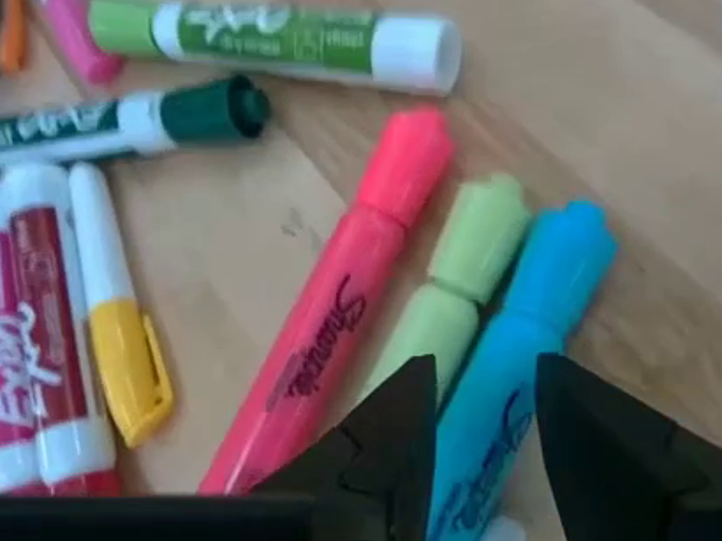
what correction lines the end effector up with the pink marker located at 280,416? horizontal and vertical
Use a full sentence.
Centering the claw on the pink marker located at 280,416 means moving it 46 mm to the left and 17 mm down.
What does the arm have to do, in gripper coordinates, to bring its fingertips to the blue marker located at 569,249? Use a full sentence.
In the end effector's own frame, reaching the blue marker located at 569,249 takes a move of 17 mm to the right, 21 mm up and 18 mm forward.
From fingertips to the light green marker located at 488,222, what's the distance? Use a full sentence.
Distance from the claw tips to the light green marker located at 488,222 is estimated at 36 mm.
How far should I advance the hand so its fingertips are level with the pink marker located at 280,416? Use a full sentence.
The axial distance from the jaws to the pink marker located at 280,416 is 15 mm.
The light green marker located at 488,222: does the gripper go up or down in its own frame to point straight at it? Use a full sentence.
In the gripper's frame, pointing straight at the light green marker located at 488,222 requires the gripper to move up.
